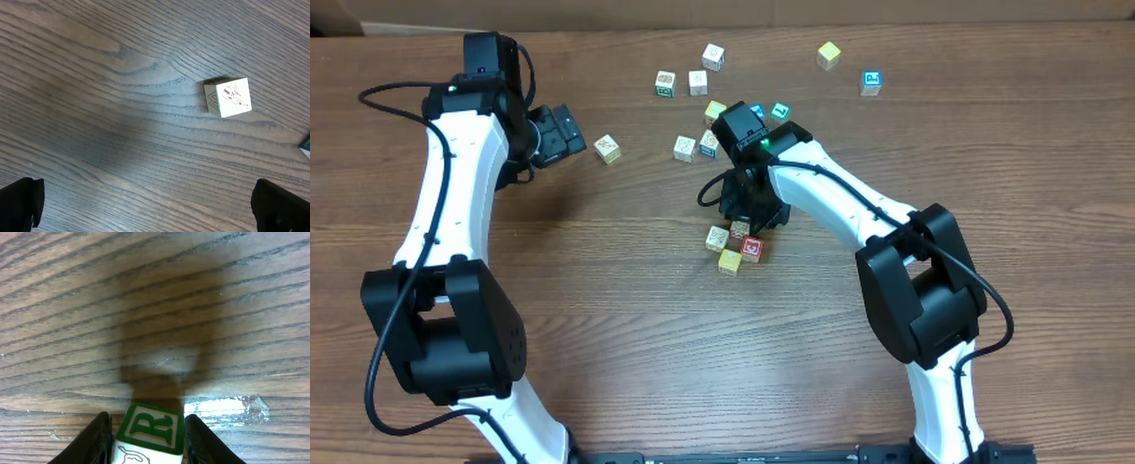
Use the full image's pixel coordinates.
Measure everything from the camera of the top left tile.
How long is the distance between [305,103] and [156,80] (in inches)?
6.67

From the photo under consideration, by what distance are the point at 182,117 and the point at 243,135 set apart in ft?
0.235

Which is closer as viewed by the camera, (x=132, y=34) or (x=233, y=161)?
(x=132, y=34)

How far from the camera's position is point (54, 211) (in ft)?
0.700

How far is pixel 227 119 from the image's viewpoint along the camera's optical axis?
0.754 feet

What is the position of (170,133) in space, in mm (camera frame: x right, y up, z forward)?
(16, -18, 222)

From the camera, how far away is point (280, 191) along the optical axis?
0.266ft

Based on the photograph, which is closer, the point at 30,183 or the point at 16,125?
the point at 30,183

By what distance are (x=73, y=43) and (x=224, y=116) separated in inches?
6.15

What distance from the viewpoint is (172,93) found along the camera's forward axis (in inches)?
8.50

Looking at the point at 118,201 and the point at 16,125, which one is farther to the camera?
the point at 118,201

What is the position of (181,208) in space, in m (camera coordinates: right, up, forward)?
(0.029, -0.104, 0.237)

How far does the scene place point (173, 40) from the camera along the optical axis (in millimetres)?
208

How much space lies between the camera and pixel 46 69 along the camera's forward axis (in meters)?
0.192

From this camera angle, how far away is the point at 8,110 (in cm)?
19.1

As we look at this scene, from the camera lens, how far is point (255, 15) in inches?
8.59

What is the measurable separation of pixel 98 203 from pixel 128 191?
0.117 feet

